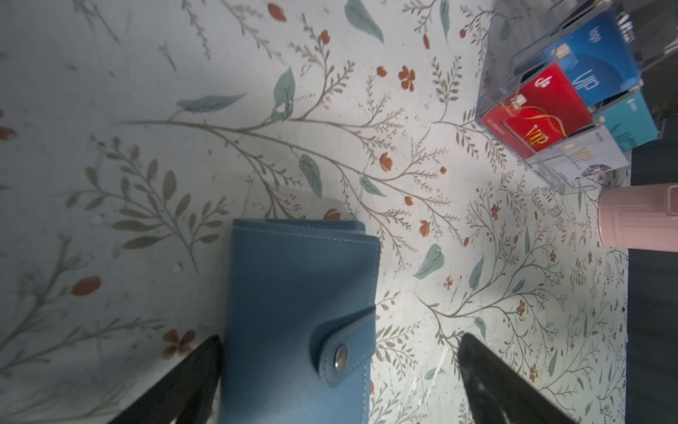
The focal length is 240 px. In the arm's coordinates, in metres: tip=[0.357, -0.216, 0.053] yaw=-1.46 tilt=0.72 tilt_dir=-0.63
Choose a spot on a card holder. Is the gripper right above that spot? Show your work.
Card holder: pixel (293, 286)
Going straight down, the gripper lands at: (325, 339)
Gap right in the image ≈ -0.014 m
Gap up in the image ≈ 0.023 m
Image right, in the arm's axes = (cos(yaw), sin(yaw)) = (cos(-1.46), sin(-1.46)) = (0.111, -0.994)
Image up, in the arm's axes = (-sin(yaw), cos(yaw)) = (0.994, 0.111)
Move = gap right * image right + gap up * image up = -0.014 * (0.111, -0.994) + 0.023 * (0.994, 0.111) = (0.021, 0.016) m
Target = tip + move = (0.357, -0.216) + (0.021, 0.016) = (0.378, -0.200) m
Distance to move = sqrt(0.021^2 + 0.016^2) = 0.026 m
Lined up (within 0.02 m)? 0.026 >= 0.02, so no
